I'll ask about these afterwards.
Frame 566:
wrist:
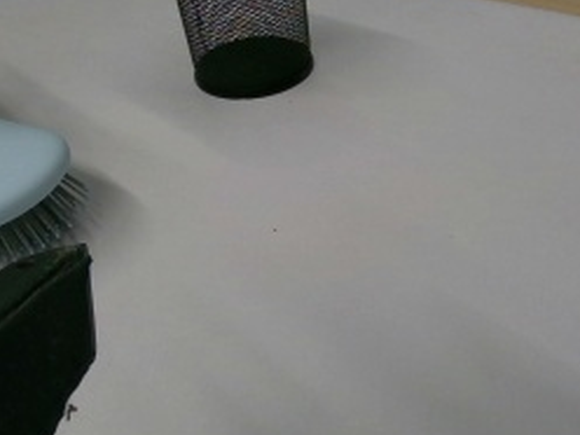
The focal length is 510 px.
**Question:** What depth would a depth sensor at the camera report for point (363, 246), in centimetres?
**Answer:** About 22.1 centimeters.

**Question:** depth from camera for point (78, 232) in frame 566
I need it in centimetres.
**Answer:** About 25.1 centimeters.

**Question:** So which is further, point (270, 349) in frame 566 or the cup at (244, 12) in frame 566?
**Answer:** The cup at (244, 12) in frame 566.

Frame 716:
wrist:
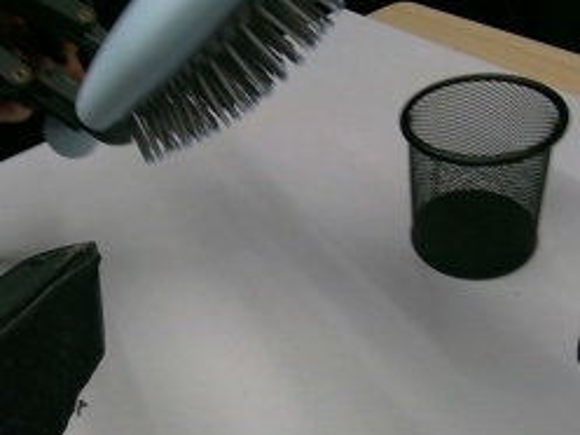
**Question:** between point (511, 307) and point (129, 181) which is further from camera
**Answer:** Point (129, 181).

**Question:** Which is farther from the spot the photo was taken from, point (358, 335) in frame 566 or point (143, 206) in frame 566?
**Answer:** Point (143, 206) in frame 566.

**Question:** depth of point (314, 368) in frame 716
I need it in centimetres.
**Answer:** About 29.8 centimeters.

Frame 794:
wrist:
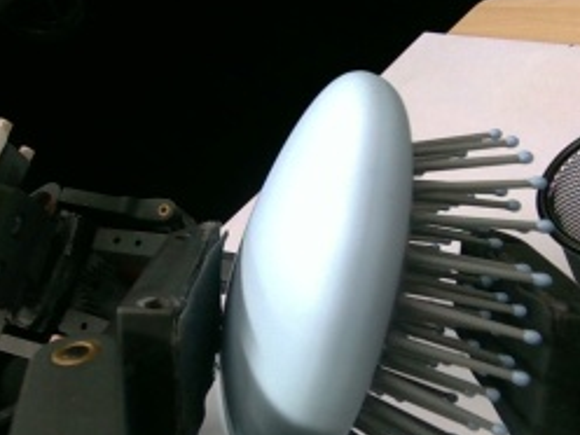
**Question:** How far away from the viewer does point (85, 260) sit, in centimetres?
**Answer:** About 20.9 centimeters.

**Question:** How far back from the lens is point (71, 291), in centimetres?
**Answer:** About 20.7 centimeters.

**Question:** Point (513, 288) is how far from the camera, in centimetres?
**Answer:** About 8.2 centimeters.

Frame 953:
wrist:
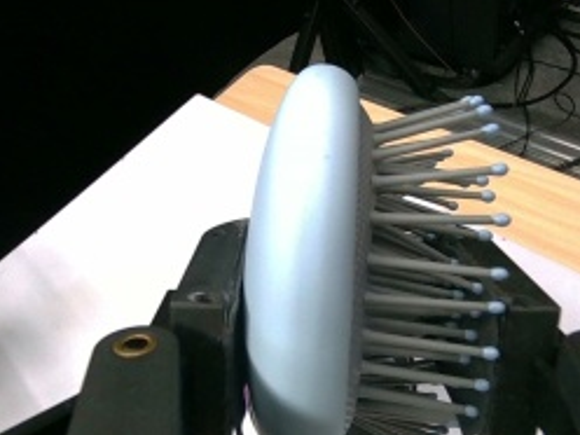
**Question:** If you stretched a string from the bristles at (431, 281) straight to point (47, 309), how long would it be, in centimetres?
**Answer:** About 47.5 centimeters.

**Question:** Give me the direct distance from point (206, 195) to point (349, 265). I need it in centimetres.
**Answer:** About 45.3 centimeters.

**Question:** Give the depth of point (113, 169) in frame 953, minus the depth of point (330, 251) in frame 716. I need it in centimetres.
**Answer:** 21.9 centimeters.

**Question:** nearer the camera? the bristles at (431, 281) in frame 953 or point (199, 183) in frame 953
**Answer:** The bristles at (431, 281) in frame 953.

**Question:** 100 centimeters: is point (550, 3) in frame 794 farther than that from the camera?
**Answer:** No.

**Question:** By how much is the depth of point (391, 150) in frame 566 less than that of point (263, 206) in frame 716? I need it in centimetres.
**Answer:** 14.5 centimeters.

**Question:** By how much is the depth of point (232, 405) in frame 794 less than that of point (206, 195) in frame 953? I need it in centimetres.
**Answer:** 43.4 centimeters.

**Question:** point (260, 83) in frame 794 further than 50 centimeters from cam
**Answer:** Yes.

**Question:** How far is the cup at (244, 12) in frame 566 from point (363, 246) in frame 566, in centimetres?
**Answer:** About 16.2 centimeters.

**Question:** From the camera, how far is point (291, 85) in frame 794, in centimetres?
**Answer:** About 119.8 centimeters.

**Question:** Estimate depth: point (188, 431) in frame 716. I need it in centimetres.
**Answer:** About 28.5 centimeters.

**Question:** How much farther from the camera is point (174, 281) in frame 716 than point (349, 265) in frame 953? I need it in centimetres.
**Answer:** 30.0 centimeters.

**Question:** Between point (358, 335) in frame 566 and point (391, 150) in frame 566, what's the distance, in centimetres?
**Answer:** About 11.6 centimeters.

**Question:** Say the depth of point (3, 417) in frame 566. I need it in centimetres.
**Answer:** About 6.2 centimeters.

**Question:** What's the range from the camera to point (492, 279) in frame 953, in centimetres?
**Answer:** About 8.2 centimeters.

